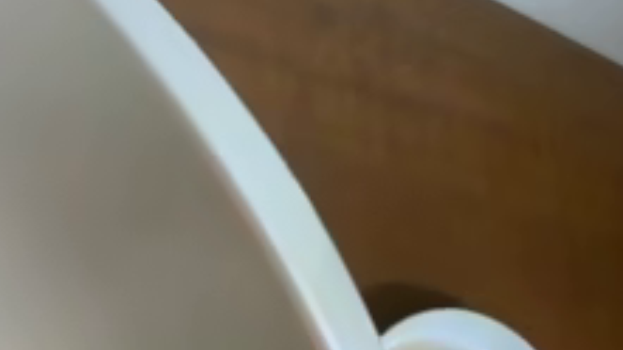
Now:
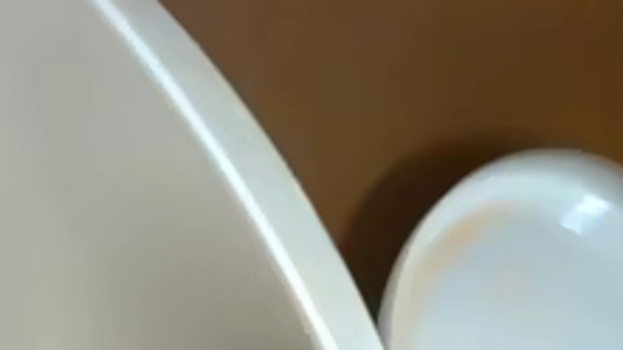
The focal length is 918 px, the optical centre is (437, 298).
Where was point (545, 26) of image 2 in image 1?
[471, 200]
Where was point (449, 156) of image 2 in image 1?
[389, 296]
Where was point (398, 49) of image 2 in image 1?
[357, 201]
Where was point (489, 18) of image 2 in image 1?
[429, 186]
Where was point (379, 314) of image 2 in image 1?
out of view
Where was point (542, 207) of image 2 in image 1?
[461, 349]
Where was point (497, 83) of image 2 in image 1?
[431, 241]
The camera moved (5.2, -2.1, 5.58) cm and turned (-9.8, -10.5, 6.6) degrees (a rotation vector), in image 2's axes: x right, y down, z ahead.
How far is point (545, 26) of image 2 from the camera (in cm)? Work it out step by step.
Match in image 1: (471, 200)
Lens distortion: small
With the camera's turn undone = (471, 200) rotated by (9.8, 10.5, -6.6) degrees = (625, 19)
Shift in x = 625 - 545 = 80 px
Pixels from centre = 625 - 437 = 188 px
Depth = (focal length * move right - pixels from centre * move ahead) / shift = (918 * 5.2 - 188 * 5.58) / 80 = (4773.6 - 1049.04) / 80 = 3724.56 / 80 = 46.6 cm
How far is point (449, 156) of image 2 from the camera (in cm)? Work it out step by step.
Match in image 1: (389, 296)
Lens distortion: small
With the camera's turn undone = (389, 296) rotated by (9.8, 10.5, -6.6) degrees = (549, 133)
Shift in x = 549 - 449 = 100 px
Pixels from centre = 549 - 437 = 112 px
Depth = (focal length * move right - pixels from centre * move ahead) / shift = (918 * 5.2 - 112 * 5.58) / 100 = (4773.6 - 624.96) / 100 = 4148.64 / 100 = 41.5 cm
